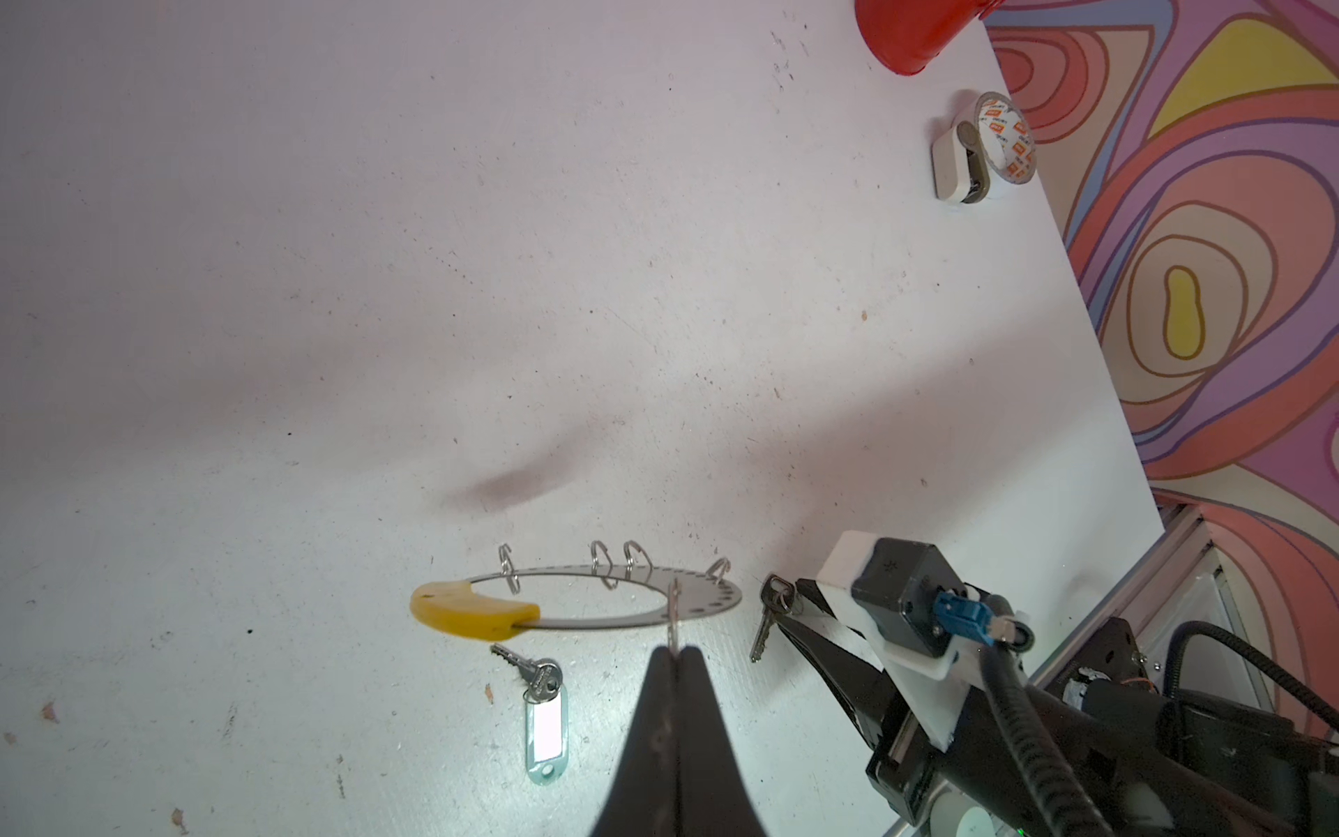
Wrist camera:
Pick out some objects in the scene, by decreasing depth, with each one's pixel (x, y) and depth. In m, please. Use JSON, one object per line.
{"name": "white tape dispenser", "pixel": [987, 150], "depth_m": 0.470}
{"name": "key with clear tag", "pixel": [546, 730], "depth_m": 0.251}

